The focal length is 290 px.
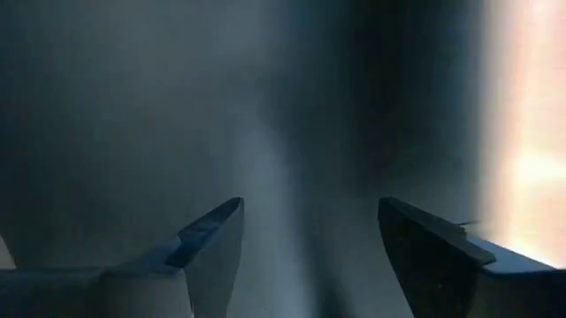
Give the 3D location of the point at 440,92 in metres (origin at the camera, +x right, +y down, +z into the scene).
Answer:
(0.163, -0.071, 0.302)

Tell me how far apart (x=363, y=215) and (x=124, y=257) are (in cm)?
27.0

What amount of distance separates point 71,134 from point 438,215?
15.91 inches

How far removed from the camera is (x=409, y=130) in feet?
1.01

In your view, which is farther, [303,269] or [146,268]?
[303,269]

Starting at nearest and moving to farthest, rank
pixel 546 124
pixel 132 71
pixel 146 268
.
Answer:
pixel 146 268
pixel 132 71
pixel 546 124

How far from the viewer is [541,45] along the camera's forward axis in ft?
0.98

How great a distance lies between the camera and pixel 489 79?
0.30 m

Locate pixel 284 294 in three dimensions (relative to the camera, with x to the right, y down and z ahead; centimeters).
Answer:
(-0.4, 16.2, 34.1)

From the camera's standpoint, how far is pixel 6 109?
27.1 centimetres

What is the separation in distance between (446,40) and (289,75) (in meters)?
0.17

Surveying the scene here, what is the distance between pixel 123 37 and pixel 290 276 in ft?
1.00

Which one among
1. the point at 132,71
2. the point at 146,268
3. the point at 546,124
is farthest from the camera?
the point at 546,124

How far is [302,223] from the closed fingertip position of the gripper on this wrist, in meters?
0.22

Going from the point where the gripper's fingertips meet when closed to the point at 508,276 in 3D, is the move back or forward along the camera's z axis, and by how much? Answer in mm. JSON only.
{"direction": "back", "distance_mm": 54}

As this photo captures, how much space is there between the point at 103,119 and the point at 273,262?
0.23m

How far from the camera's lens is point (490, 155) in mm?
323

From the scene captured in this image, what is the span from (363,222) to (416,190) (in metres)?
0.07

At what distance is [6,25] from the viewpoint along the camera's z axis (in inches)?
10.09

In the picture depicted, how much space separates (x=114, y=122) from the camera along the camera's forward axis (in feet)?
0.92

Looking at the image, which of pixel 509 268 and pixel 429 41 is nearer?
pixel 509 268

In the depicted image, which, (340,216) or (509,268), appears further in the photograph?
(340,216)

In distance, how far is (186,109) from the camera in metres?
0.28

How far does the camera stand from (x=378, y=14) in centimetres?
28.0

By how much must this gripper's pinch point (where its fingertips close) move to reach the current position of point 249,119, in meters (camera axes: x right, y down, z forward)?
(-0.048, -0.059, 0.183)

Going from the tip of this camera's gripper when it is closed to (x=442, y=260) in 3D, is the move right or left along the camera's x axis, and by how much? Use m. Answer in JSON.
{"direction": "right", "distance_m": 0.028}

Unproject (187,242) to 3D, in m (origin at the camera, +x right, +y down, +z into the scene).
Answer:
(-0.024, 0.020, 0.068)
